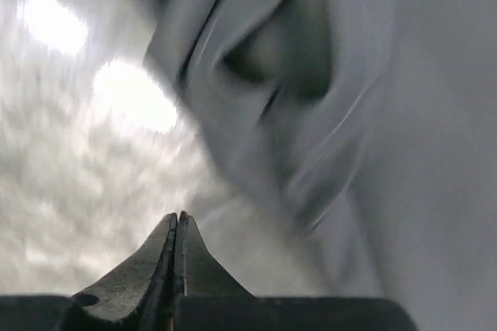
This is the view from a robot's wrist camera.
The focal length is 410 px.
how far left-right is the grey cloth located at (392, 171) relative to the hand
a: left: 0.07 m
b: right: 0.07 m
b

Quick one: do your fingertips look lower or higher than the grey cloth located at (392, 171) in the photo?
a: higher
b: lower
b

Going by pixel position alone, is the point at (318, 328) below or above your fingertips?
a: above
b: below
b

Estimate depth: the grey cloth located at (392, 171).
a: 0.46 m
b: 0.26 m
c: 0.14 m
c

